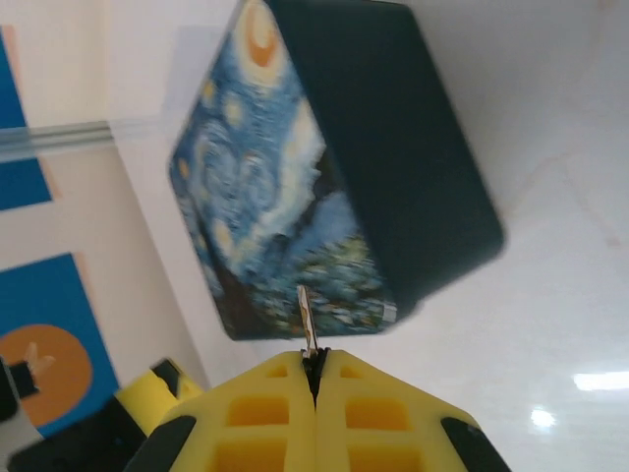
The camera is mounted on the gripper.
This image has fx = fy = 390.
shallower of point (327, 96) and point (543, 325) ... Point (327, 96)
point (575, 329) camera depth ... 15.0 cm
point (108, 273) observed depth ... 73.0 cm
point (547, 270) z distance from camera ... 15.2 cm
Euclidean point (543, 325)–point (108, 273) ... 74.8 cm
